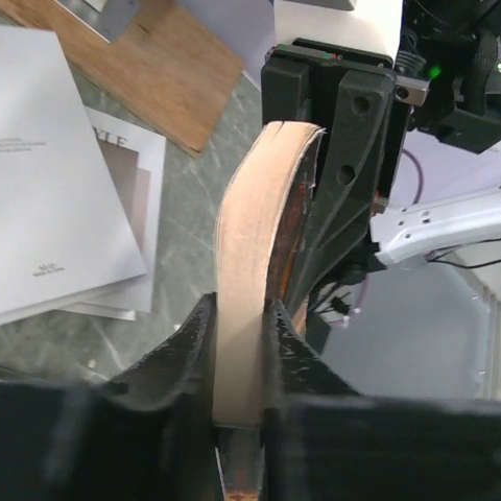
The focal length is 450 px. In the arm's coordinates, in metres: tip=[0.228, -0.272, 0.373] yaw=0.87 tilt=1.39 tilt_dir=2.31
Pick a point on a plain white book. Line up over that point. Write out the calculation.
Plain white book: at (9, 224)
Spot straight below the gripper: (49, 400)
Offset right in the image ≈ -0.060 m
Offset up in the image ≈ 0.131 m
Image right, in the arm's axes = (cos(yaw), sin(yaw)) = (cos(0.87), sin(0.87)) = (0.645, 0.764)
Image up, in the arm's axes = (-sin(yaw), cos(yaw)) = (-0.764, 0.645)
Move = offset right × image right + offset up × image up = -0.060 × (0.645, 0.764) + 0.131 × (-0.764, 0.645) = (-0.139, 0.039) m
Target = tip + move = (0.228, -0.272) + (-0.139, 0.039) = (0.089, -0.233) m
Distance to move = √((-0.139)² + 0.039²) = 0.144 m
Lined up to begin with (within 0.02 m)? 0.144 ≥ 0.02, so no
